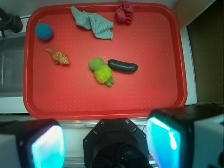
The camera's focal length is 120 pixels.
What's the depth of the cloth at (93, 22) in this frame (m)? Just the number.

0.283

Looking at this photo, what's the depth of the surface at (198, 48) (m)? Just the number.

0.289

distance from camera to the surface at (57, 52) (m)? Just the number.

0.280

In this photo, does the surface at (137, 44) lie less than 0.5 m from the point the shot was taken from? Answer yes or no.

yes

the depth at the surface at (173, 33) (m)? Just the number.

0.312

